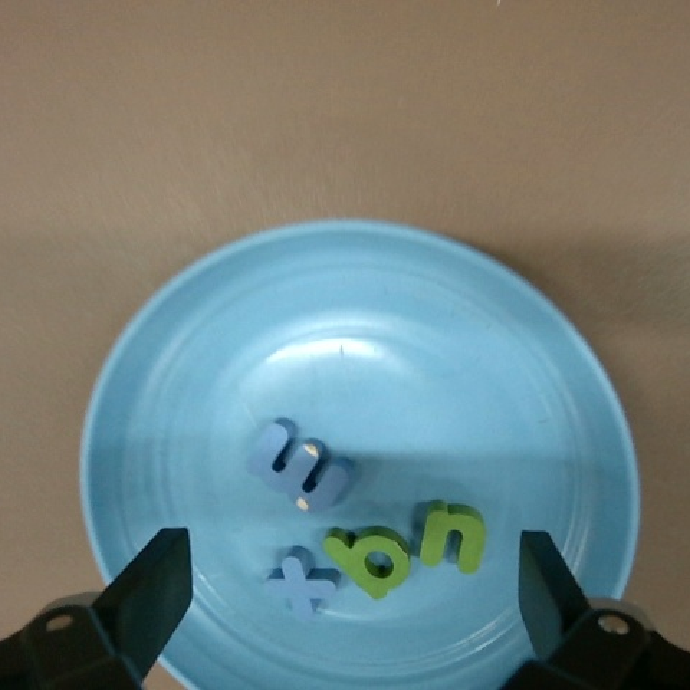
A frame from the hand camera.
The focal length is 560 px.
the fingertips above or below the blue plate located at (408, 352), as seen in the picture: Below.
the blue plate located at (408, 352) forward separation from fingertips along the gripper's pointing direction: 0.05m.
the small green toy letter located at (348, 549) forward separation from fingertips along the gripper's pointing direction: 0.05m.
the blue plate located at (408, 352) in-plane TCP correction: Right: 0.02m, up: 0.06m.
